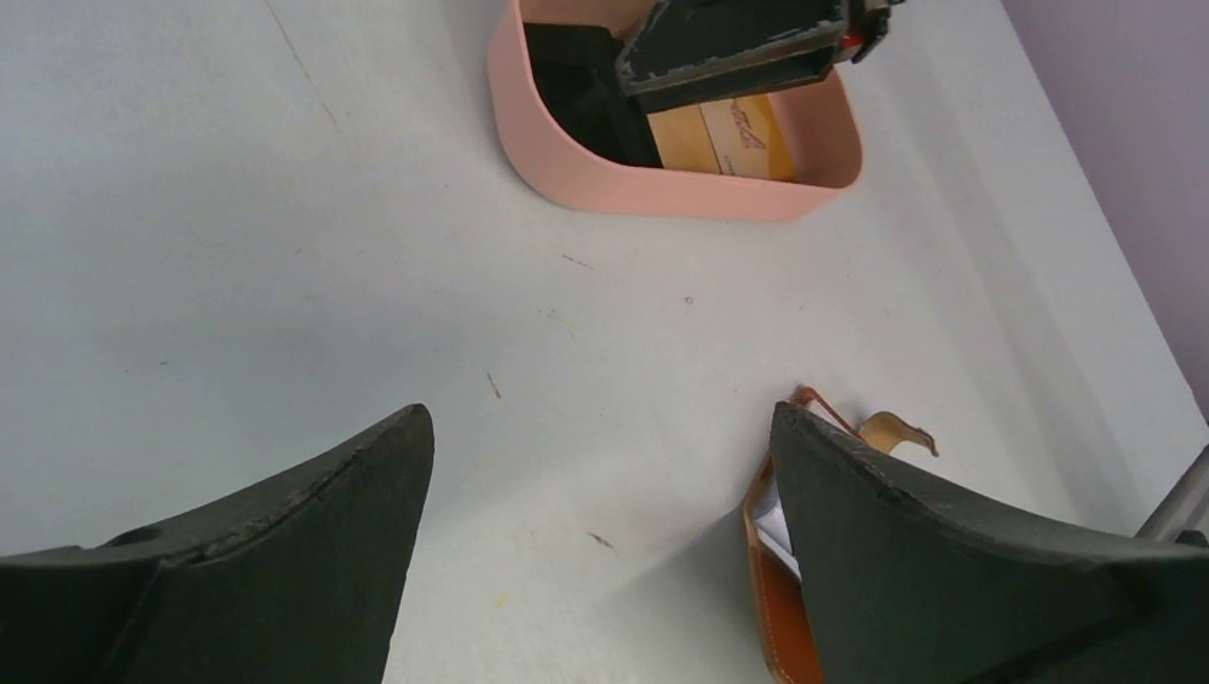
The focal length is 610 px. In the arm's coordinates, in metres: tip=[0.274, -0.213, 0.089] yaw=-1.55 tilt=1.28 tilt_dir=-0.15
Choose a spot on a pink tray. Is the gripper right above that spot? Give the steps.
Pink tray: at (580, 181)
Spot straight below the gripper: (489, 466)
Offset right in the image ≈ 0.021 m
Offset up in the image ≈ 0.111 m
Image right, in the arm's axes = (cos(yaw), sin(yaw)) = (cos(-1.55), sin(-1.55)) = (0.021, -1.000)
Image up, in the arm's axes = (-sin(yaw), cos(yaw)) = (1.000, 0.021)
Move = offset right × image right + offset up × image up = 0.021 × (0.021, -1.000) + 0.111 × (1.000, 0.021) = (0.111, -0.019) m
New position = tip + move = (0.274, -0.213) + (0.111, -0.019) = (0.385, -0.232) m
Distance to move = √(0.111² + (-0.019)²) = 0.113 m
Lined up (within 0.02 m)? 0.113 ≥ 0.02, so no
